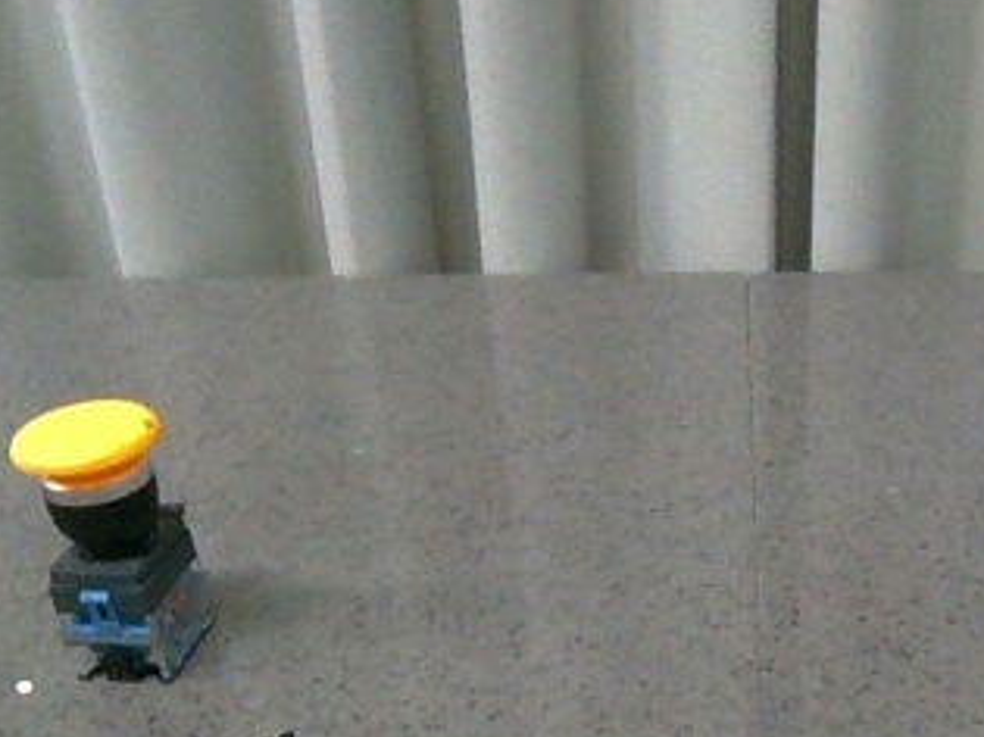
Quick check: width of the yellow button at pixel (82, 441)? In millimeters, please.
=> Roughly 37 millimeters
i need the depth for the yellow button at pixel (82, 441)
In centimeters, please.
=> Roughly 33.2 centimeters
